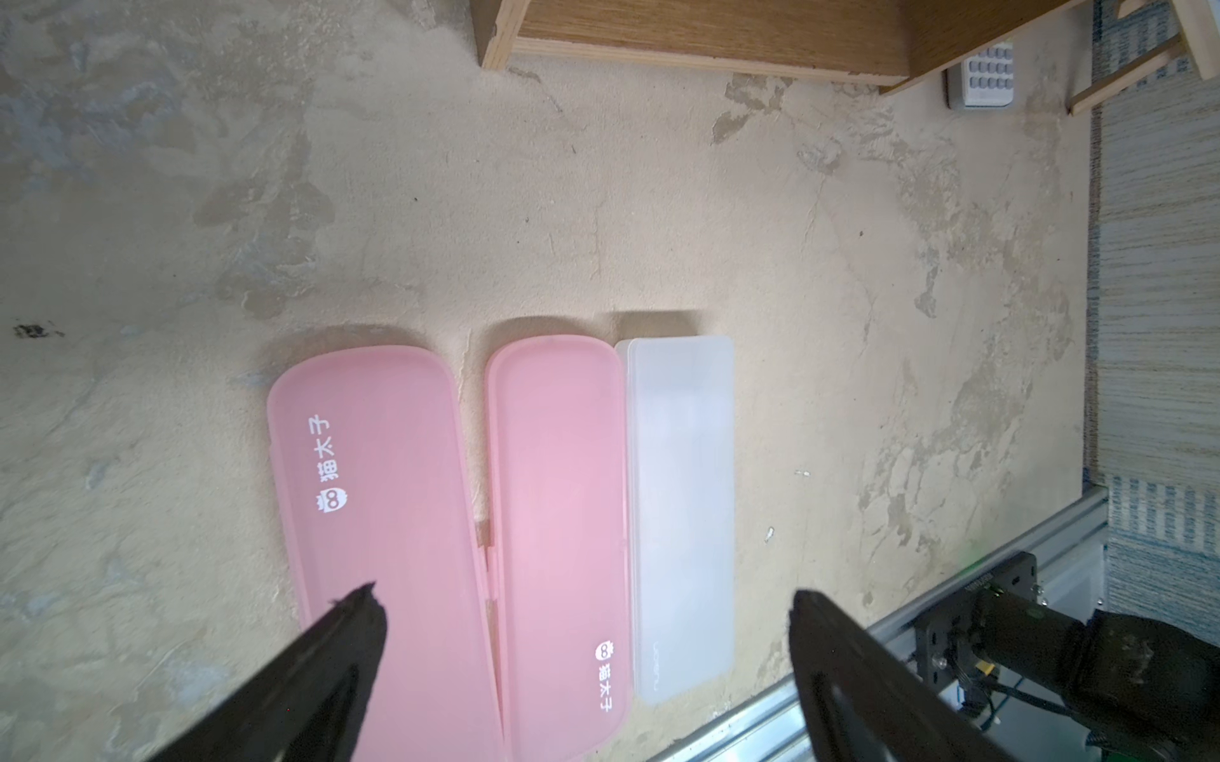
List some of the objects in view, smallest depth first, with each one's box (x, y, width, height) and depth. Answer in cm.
- pink plastic case: [268, 346, 237, 416], 18.2 cm
- pink plastic case: [486, 336, 146, 426], 22.4 cm
- white remote control: [946, 42, 69, 67], 35.9 cm

